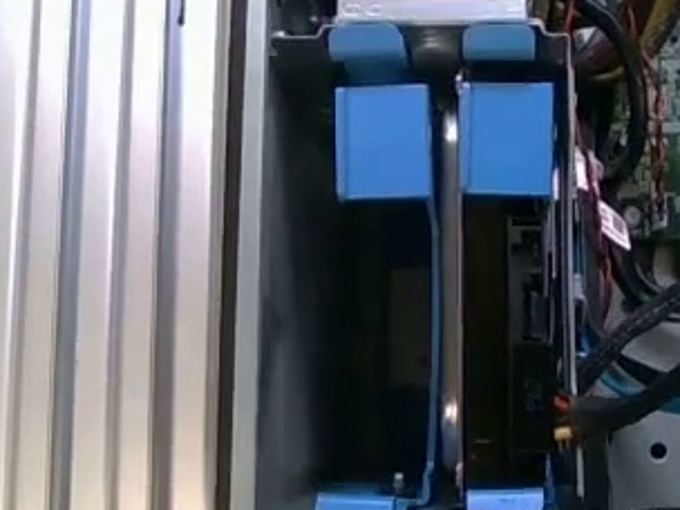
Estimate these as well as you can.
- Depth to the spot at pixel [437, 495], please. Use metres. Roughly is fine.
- 0.20 metres
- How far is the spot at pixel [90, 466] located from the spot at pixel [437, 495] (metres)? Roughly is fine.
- 0.19 metres
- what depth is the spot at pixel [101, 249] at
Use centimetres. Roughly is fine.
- 37 centimetres
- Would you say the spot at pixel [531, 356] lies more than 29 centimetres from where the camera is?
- No
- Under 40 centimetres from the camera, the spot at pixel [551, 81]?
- Yes
